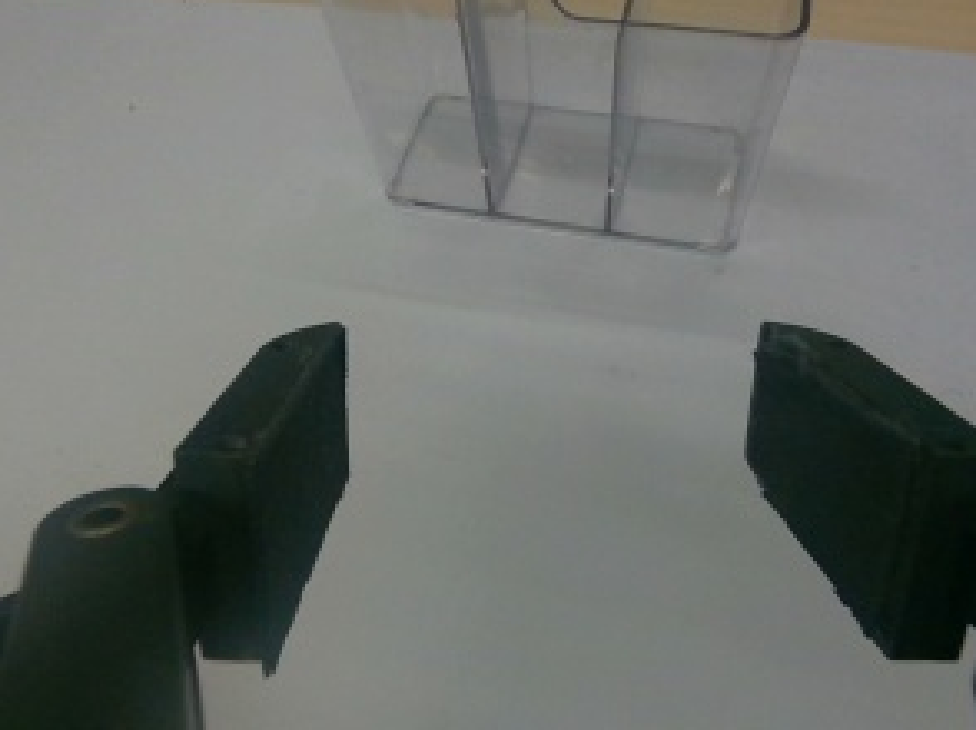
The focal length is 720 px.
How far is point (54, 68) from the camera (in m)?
0.336
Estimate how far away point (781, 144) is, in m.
0.266
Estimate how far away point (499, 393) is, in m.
0.226
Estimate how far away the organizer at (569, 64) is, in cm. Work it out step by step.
Actual size ~ 12.2 cm
Edges: (353, 92), (781, 92)
Apparent size = 781 - 353 = 428 px
Depth = focal length * actual size / apparent size = 720 * 12.2 / 428 = 20.5 cm
